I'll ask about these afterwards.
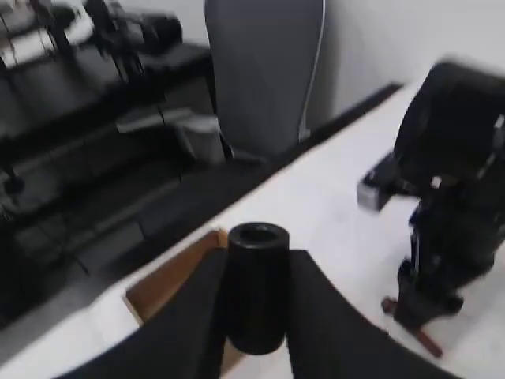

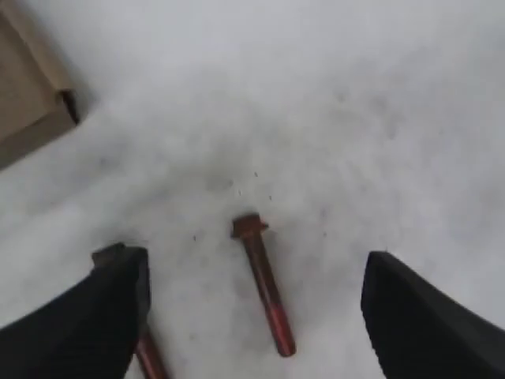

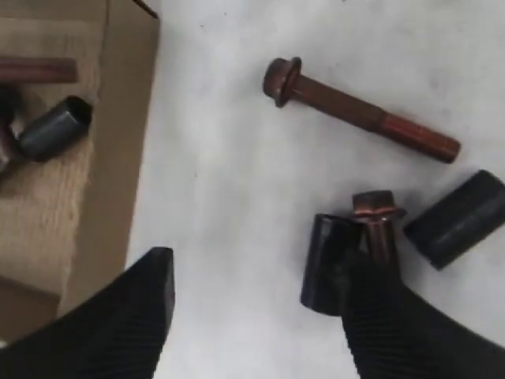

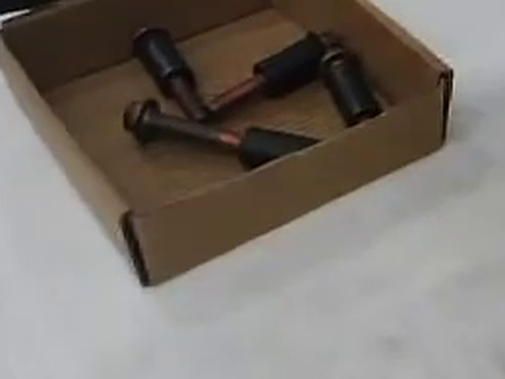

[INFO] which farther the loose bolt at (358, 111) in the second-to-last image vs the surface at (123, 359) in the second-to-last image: The loose bolt at (358, 111) in the second-to-last image
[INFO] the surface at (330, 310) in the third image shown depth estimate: 0.5 ft
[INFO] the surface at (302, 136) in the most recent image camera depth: 1.4 ft
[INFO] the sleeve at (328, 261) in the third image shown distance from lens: 0.5 ft
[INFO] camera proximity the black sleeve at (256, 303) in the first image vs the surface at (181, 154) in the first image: The black sleeve at (256, 303) in the first image
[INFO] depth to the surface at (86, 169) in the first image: 7.7 ft
